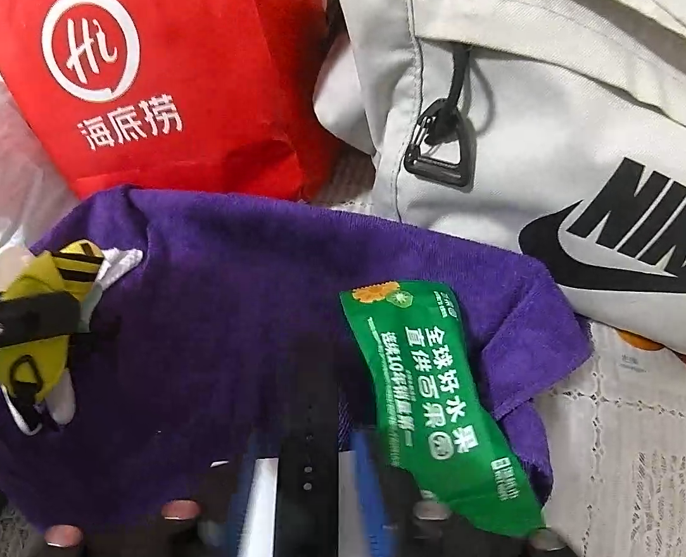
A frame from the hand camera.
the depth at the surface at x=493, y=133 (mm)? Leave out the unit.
148
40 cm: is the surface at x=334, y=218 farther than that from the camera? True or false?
False
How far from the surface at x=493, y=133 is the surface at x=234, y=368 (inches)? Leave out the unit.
6.4
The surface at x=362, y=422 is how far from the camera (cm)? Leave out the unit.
16.0
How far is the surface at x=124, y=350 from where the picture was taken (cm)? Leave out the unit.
20.2
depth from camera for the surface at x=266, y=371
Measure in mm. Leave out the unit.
181
